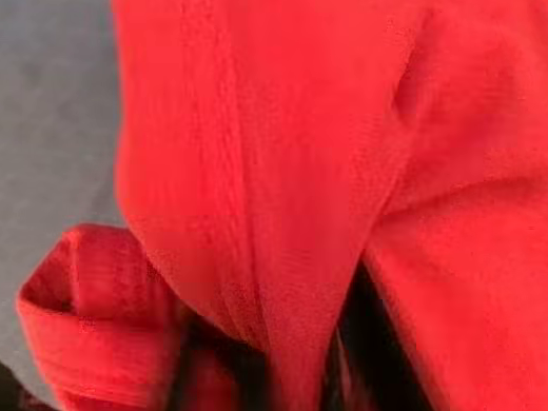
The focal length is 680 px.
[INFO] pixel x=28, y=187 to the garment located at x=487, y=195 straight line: 114 millimeters
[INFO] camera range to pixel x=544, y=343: 148 millimeters
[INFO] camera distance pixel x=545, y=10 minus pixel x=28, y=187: -27 millimeters
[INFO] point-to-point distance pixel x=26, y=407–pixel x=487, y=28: 523 millimeters
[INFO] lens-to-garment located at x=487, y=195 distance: 145 millimeters
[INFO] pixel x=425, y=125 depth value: 138 millimeters
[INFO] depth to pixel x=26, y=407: 547 millimeters
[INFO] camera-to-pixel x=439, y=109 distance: 138 millimeters
